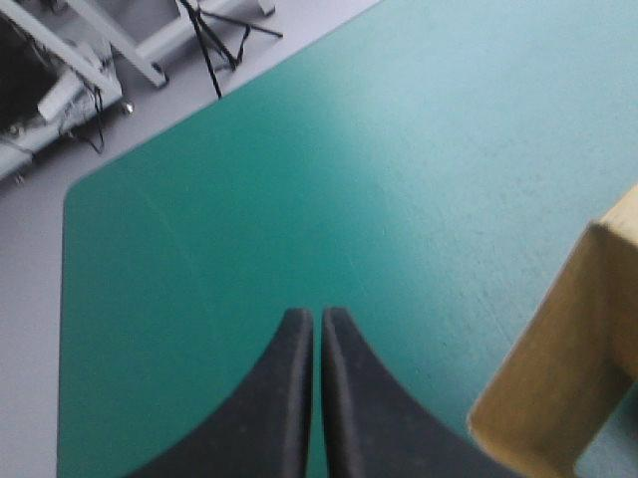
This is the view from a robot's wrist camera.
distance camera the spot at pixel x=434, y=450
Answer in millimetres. Around 64 millimetres.
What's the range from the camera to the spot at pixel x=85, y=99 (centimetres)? It's about 194.9 centimetres away.
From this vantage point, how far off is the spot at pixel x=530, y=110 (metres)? Close to 0.462 metres.
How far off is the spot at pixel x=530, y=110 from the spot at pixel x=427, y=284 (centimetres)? I get 19.3 centimetres.
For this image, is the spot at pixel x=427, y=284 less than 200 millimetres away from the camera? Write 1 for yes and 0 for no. 0
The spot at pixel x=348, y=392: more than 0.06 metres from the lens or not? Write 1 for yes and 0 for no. 1
